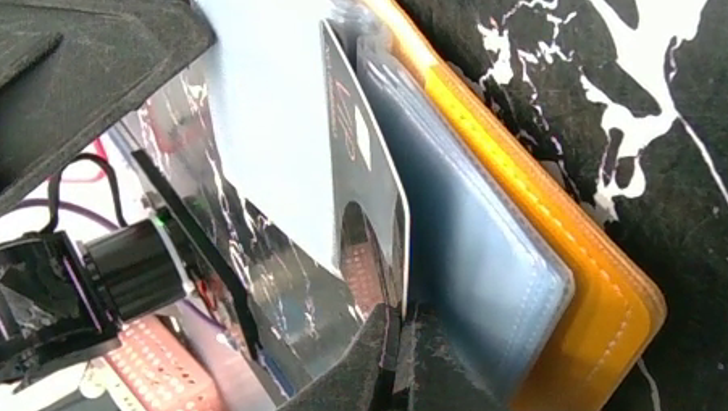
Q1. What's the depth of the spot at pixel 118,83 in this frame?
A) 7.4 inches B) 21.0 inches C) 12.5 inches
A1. A)

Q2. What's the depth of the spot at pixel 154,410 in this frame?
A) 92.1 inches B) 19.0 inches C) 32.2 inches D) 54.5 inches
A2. C)

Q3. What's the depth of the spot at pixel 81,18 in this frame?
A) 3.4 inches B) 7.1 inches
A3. B)

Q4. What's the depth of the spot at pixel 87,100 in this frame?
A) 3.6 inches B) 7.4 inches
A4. B)

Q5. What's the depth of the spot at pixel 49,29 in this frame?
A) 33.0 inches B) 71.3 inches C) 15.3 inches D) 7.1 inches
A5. D)

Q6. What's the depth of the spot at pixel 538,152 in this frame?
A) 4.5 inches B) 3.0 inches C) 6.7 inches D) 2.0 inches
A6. A)

